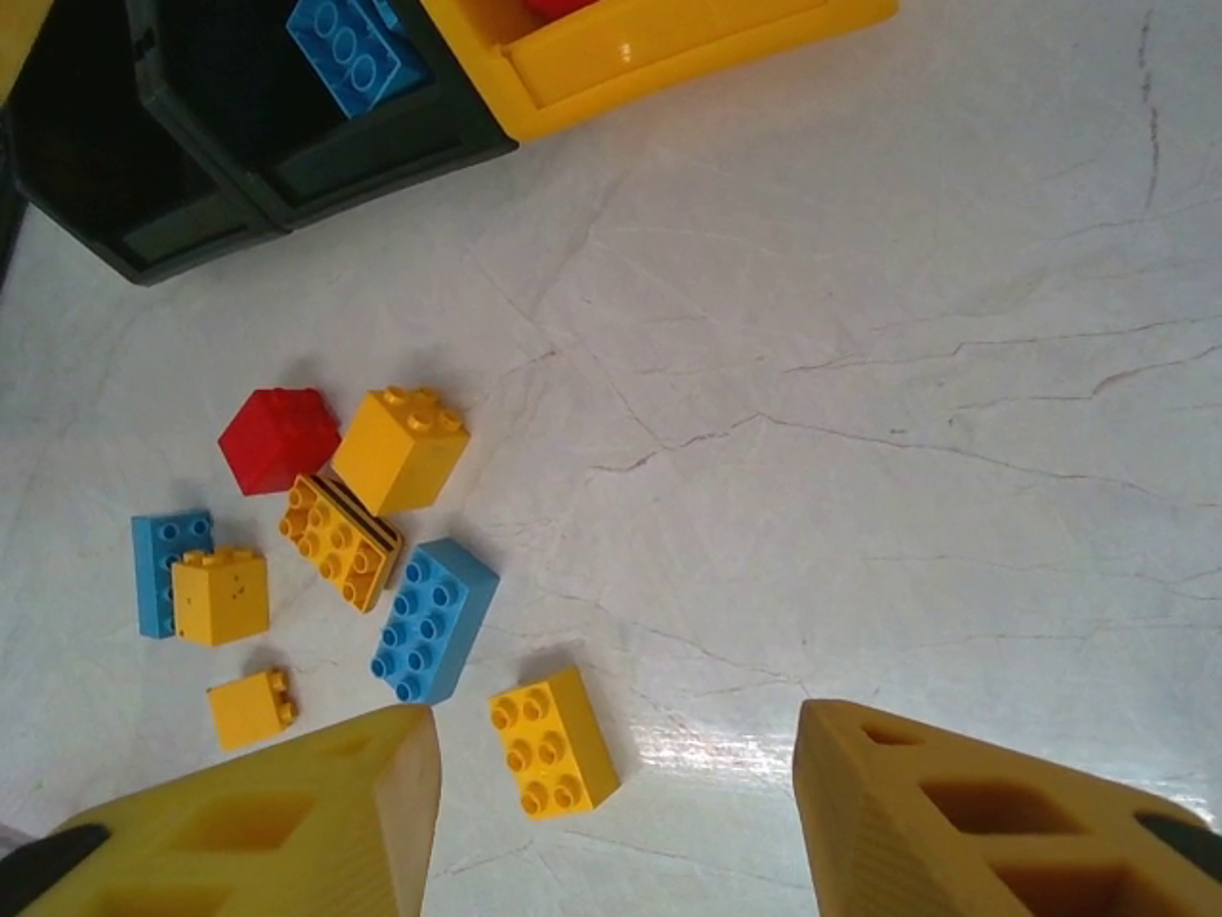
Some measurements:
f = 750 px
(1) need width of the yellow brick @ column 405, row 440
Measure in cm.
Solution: 4.2 cm
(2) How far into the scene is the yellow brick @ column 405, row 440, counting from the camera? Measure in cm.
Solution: 27.9 cm
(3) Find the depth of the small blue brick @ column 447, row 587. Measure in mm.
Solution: 286 mm
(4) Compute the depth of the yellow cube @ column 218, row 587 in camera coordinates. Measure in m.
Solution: 0.362 m
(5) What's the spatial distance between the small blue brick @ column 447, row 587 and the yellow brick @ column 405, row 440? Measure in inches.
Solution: 2.3 in
